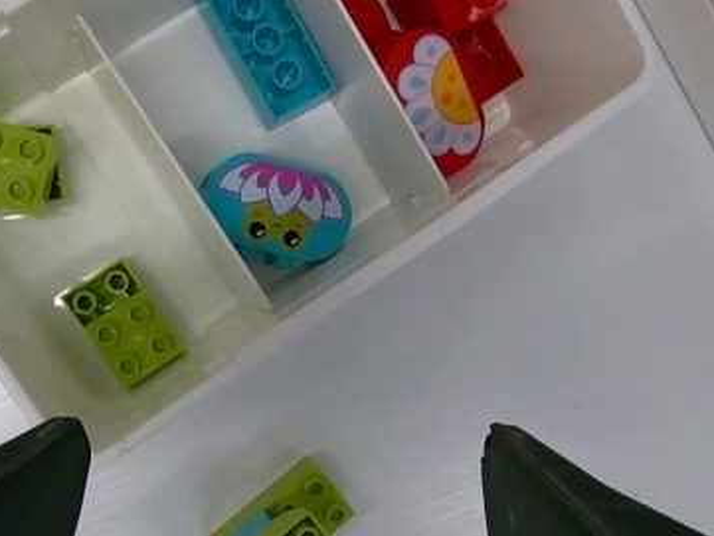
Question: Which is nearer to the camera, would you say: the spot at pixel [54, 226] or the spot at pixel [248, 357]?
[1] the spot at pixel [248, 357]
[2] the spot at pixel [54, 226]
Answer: [1]

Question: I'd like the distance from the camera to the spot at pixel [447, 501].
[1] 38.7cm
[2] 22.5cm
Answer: [1]

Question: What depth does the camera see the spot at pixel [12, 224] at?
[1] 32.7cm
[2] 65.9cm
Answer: [1]

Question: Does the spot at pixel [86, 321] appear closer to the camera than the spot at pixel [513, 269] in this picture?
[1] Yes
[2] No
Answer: [1]

